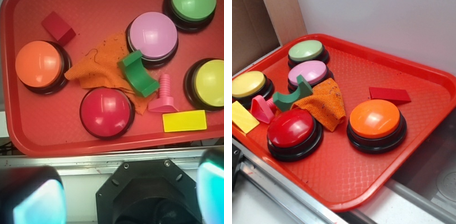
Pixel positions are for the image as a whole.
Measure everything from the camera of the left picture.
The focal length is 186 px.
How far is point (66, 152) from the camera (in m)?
0.284
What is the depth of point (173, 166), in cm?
27.0
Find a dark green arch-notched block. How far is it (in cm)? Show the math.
Position in the image: (137, 73)
Endpoints: (127, 55), (150, 94)
Apparent size = sqrt((150 - 127)^2 + (94 - 55)^2) = 45 px
True size: about 6.2 cm
Distance from the camera = focal length * true size / apparent size = 186 * 6.2 / 45 = 25.6 cm
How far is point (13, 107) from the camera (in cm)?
28.8
